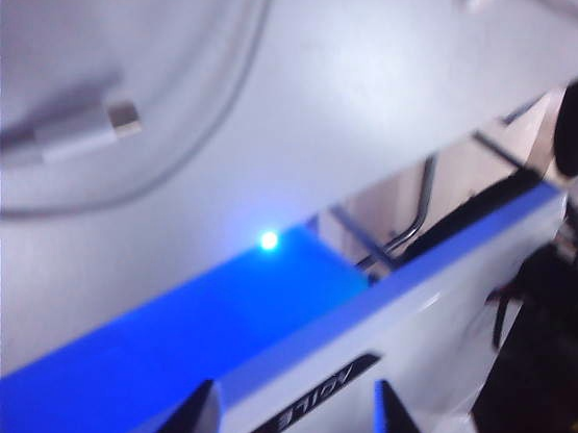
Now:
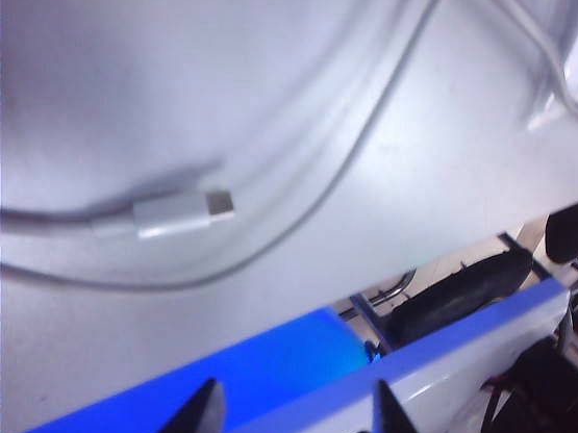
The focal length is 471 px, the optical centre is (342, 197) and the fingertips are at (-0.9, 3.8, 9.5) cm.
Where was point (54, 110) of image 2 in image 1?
out of view
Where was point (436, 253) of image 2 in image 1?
[406, 157]
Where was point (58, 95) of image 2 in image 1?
out of view
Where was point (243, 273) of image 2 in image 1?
[167, 187]
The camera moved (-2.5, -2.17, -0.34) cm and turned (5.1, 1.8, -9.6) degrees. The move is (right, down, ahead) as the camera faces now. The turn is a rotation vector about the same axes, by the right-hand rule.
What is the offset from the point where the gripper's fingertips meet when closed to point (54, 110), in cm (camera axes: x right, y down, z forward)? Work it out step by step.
In image 1: out of view, so can't triangulate
Depth ≈ 9.9 cm
Right of the camera = (x − centre x) × depth / focal length = (54 − 342) × 9.9 / 471 = -6.1 cm
Down from the camera = (y − centre y) × depth / focal length = (110 − 197) × 9.9 / 471 = -1.8 cm
Offset = (right, down, depth) − fingertips = (-6.1, -1.8, 9.9) − (-0.9, 3.8, 9.5) = (-5.2, -5.6, 0.4) cm
Would closing now pinch that exact spot? no
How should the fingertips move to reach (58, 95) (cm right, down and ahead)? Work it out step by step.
In image 1: out of view, so can't triangulate
Depth ≈ 9.7 cm
Right of the camera = (x − centre x) × depth / focal length = (58 − 342) × 9.7 / 471 = -5.8 cm
Down from the camera = (y − centre y) × depth / focal length = (95 − 197) × 9.7 / 471 = -2.1 cm
Offset = (right, down, depth) − fingertips = (-5.8, -2.1, 9.7) − (-0.9, 3.8, 9.5) = (-4.9, -5.9, 0.2) cm
Would closing now pinch that exact spot? no
